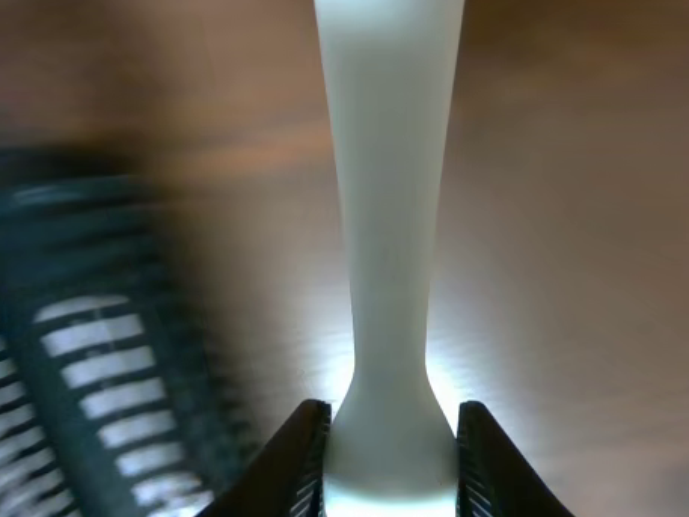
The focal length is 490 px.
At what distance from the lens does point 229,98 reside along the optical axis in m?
0.216

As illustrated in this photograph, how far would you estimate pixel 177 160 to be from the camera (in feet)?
0.743

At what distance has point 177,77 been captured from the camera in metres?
0.218

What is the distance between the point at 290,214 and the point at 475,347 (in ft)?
0.340

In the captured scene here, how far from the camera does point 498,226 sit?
0.206 m

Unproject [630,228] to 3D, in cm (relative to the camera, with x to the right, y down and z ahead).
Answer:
(12.1, -1.3, 19.6)

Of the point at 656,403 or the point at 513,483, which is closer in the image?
the point at 513,483

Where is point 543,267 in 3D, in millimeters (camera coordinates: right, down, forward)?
(87, 4, 207)

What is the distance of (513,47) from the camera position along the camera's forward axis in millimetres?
189

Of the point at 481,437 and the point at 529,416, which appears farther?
the point at 529,416

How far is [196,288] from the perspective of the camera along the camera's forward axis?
239mm

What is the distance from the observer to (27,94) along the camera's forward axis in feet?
0.763

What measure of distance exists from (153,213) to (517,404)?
0.629ft

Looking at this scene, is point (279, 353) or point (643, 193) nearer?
point (643, 193)

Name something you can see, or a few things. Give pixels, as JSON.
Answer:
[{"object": "white utensil handle", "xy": [386, 217]}]

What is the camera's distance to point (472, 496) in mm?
87

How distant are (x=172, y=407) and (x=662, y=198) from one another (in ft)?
0.806

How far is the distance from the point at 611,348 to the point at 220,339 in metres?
0.182
